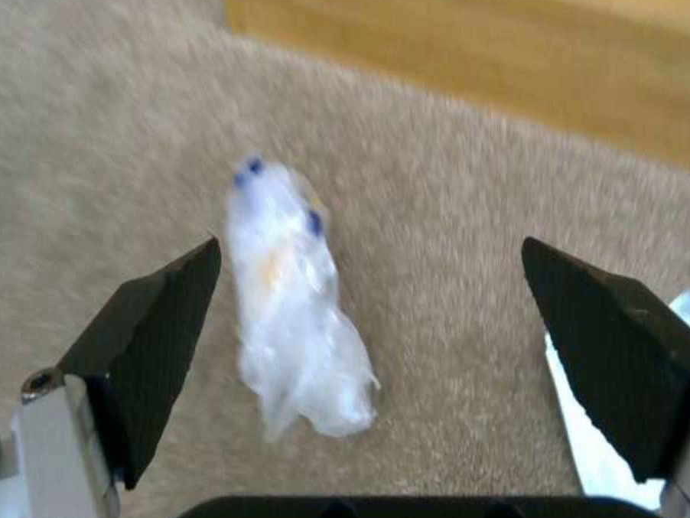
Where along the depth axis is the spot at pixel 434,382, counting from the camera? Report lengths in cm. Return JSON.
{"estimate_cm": 27}
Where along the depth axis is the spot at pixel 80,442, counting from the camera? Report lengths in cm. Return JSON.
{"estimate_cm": 6}
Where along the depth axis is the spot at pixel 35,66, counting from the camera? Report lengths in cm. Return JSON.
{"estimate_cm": 33}
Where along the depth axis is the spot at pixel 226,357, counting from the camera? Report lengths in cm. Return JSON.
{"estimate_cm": 27}
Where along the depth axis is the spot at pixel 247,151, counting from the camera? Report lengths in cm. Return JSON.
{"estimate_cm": 32}
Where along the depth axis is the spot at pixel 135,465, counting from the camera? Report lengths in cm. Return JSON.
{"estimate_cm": 8}
